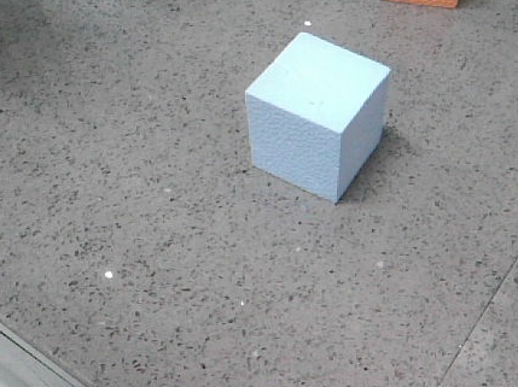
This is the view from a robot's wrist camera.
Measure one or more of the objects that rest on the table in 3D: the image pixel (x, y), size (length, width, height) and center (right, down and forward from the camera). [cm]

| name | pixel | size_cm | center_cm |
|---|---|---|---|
| light blue cube | [316, 112] | [6.3, 6.0, 6.0] | [3.6, -4.0, 35.5] |

